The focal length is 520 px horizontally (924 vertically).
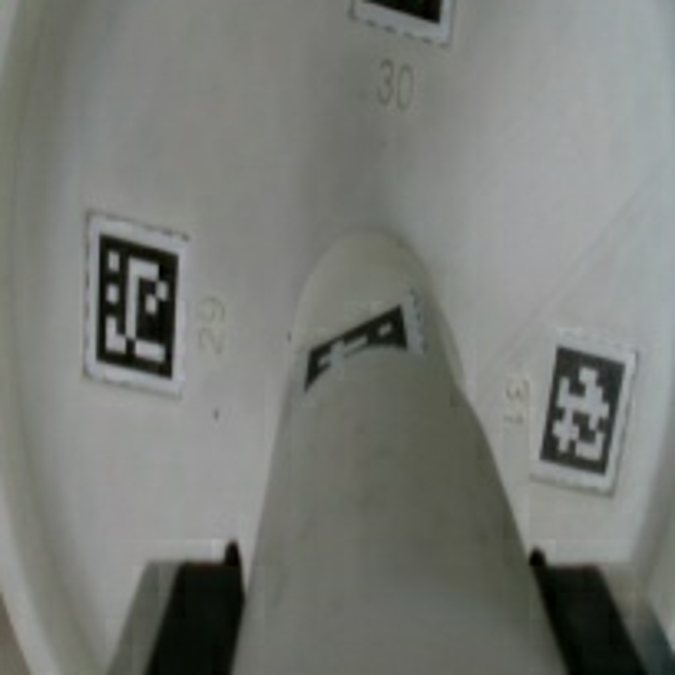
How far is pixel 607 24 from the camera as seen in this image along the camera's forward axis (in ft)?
0.434

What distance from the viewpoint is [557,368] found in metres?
0.148

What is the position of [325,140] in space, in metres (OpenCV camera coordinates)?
(-0.003, -0.029, 0.136)

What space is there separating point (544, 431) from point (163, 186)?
0.113 m

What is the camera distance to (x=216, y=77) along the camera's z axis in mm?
133

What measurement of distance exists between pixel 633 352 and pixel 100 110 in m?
0.149

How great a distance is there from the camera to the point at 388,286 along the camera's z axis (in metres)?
0.115

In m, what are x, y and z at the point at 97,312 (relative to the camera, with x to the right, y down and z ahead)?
(-0.065, -0.004, 0.143)

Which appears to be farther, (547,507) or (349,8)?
(547,507)

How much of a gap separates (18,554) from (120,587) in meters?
0.027

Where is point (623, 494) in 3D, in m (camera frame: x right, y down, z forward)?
(0.085, 0.026, 0.154)

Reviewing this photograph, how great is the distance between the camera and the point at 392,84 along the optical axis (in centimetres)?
13.4

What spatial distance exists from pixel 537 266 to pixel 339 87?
0.061 metres

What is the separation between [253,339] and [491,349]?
6.7cm

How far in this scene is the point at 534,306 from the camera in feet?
0.475

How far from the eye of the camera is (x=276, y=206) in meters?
0.139

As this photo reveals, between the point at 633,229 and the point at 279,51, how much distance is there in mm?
99

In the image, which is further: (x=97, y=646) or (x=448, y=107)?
(x=97, y=646)

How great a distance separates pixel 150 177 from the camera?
137 millimetres

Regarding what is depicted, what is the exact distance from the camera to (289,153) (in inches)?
5.39

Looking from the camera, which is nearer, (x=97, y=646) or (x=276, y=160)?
(x=276, y=160)
